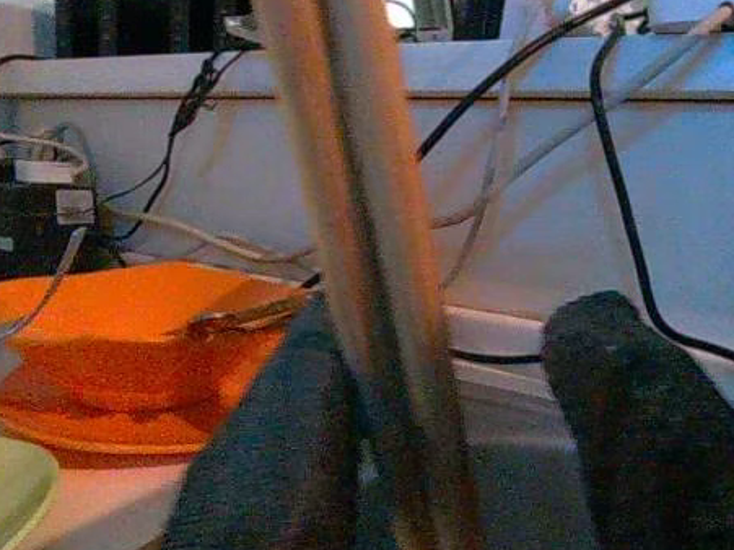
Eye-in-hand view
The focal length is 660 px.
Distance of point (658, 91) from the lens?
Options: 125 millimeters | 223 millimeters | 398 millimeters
398 millimeters
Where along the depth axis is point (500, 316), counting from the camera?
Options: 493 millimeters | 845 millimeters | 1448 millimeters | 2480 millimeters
493 millimeters
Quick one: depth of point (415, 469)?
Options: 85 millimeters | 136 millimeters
85 millimeters
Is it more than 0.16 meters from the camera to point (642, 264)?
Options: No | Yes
Yes
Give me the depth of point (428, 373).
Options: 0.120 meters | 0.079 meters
0.079 meters
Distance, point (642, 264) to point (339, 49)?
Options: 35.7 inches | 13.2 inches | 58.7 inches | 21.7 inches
13.2 inches
